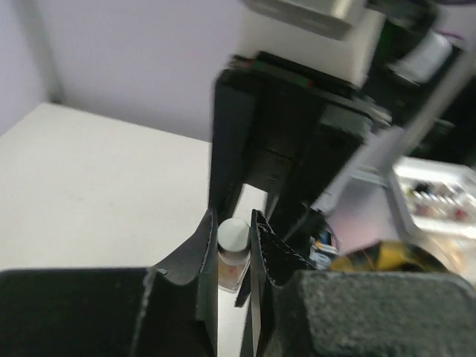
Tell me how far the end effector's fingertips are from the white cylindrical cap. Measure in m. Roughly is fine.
0.02 meters

